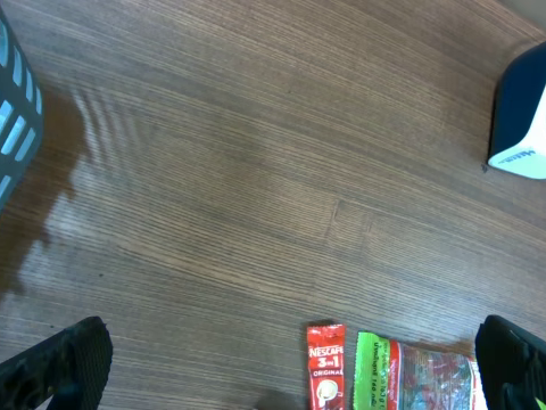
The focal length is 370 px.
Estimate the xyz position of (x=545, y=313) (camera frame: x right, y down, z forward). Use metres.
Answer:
(0.293, 0.117, 0.375)

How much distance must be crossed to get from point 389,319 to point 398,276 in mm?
40

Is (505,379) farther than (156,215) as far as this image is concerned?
No

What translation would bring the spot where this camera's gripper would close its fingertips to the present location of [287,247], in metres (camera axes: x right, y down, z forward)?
(0.008, 0.002, 0.219)

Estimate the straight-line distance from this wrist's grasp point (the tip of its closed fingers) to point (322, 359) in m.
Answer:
0.24

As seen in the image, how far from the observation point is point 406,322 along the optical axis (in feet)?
1.09

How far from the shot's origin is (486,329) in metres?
0.09

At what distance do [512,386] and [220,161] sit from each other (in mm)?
260

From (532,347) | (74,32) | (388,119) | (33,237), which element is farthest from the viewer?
(388,119)

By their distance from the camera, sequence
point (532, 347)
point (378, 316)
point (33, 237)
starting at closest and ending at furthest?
point (532, 347)
point (33, 237)
point (378, 316)

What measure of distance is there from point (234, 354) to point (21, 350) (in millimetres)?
148

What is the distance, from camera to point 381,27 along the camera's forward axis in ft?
1.18

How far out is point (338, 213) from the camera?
32.9cm

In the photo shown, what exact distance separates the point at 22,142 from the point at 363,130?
0.27m

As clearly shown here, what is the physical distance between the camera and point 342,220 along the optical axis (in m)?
0.33

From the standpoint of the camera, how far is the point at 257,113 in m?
0.32

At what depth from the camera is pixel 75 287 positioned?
0.27 m

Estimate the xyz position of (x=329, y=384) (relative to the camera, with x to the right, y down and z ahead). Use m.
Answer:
(0.048, 0.152, 0.309)

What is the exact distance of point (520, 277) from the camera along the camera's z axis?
371mm

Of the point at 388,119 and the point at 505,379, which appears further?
the point at 388,119

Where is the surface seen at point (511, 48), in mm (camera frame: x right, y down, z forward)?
(271, -178, 399)

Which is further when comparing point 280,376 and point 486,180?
point 486,180

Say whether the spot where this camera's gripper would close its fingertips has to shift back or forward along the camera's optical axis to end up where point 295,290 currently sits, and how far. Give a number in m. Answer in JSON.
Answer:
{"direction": "forward", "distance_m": 0.217}

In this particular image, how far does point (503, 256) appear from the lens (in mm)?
368

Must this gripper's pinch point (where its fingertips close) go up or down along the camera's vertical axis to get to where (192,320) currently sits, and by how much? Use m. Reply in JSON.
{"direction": "down", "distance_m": 0.056}

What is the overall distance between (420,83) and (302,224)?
0.631 feet

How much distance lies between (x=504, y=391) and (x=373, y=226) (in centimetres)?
25.9
